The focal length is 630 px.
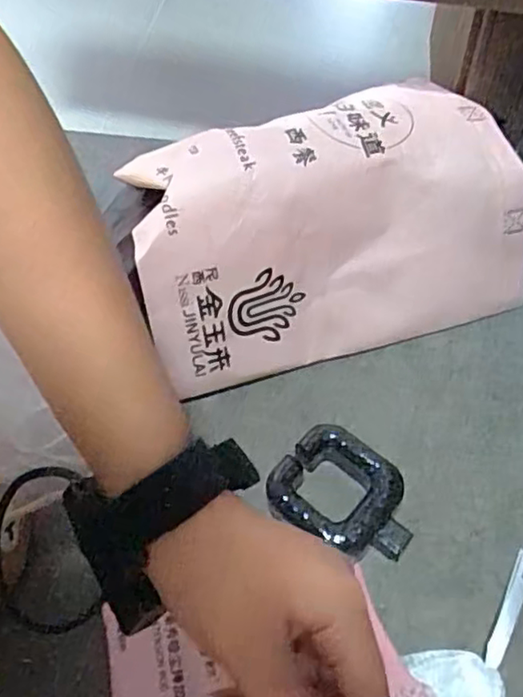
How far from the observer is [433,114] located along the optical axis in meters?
0.507

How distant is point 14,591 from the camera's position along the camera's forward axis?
0.387 metres

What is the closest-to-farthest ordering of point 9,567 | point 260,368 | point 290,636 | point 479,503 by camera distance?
point 290,636 → point 9,567 → point 479,503 → point 260,368

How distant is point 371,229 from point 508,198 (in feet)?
0.398

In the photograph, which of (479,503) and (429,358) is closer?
(479,503)

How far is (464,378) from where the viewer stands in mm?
510

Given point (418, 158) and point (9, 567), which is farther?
point (418, 158)

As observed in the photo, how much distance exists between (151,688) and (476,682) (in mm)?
193

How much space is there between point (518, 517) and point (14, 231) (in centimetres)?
38.2

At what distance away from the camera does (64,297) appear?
0.236 m

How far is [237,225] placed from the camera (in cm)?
44.6

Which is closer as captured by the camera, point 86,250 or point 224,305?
point 86,250

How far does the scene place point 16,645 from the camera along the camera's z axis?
0.387 meters

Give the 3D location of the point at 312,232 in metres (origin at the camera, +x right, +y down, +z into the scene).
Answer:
(0.039, -0.087, 0.471)

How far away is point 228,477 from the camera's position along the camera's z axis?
0.265m

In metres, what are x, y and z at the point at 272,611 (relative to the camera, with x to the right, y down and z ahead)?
(0.004, 0.093, 0.232)

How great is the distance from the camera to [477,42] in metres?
0.540

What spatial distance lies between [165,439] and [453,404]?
1.034 feet

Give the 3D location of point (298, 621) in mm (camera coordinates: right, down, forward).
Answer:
(13, 97, 233)

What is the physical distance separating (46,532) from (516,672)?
29.8 centimetres

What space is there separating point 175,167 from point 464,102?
0.258m

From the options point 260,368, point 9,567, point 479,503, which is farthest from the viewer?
point 260,368

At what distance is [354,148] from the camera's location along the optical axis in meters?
0.463
